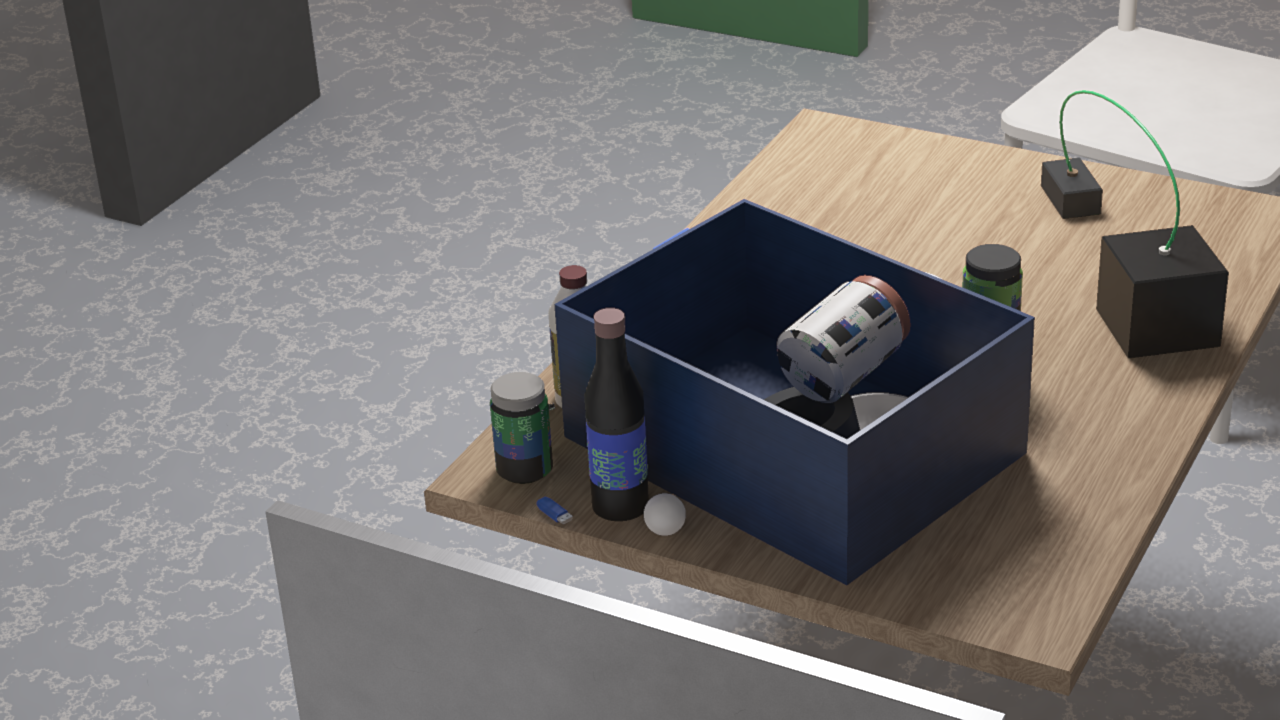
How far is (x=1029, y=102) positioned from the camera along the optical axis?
3.511m

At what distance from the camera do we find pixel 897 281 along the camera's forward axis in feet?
7.980

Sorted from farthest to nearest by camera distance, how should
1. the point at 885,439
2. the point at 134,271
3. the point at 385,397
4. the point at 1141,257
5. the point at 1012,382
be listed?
the point at 134,271, the point at 385,397, the point at 1141,257, the point at 1012,382, the point at 885,439

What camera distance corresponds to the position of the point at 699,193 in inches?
168.28

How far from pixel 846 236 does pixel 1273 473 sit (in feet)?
3.266

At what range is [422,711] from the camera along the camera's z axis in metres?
2.197

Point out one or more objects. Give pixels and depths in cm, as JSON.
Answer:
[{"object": "ball", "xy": [664, 514], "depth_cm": 228.9}, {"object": "bottle", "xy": [615, 425], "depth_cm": 227.5}]

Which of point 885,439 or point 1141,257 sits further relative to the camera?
point 1141,257

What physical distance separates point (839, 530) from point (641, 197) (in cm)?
212.8

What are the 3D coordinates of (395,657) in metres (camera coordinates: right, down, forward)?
(-0.235, 0.286, 2.174)

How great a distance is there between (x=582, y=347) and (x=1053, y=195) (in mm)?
775

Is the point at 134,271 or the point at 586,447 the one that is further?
the point at 134,271

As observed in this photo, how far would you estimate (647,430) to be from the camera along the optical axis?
236.1cm

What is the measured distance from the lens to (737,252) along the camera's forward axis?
2.578 m

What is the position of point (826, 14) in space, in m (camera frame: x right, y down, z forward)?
(0.390, -0.722, 4.726)

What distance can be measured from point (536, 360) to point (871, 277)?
59.07 inches

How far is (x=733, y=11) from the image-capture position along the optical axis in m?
4.831

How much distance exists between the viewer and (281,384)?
3.777m
